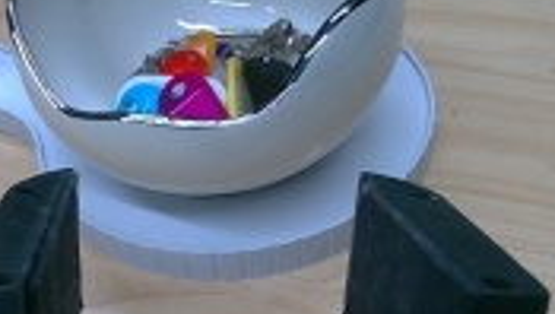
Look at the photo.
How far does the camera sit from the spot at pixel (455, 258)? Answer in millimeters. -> Around 82 millimeters
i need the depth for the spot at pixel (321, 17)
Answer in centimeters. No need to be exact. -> Around 29 centimeters
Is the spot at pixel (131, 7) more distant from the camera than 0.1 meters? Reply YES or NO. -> YES
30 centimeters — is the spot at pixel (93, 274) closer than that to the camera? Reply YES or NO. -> YES
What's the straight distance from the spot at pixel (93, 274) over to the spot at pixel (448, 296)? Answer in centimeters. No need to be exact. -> Around 19 centimeters
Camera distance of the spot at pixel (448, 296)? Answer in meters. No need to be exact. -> Around 0.08 meters
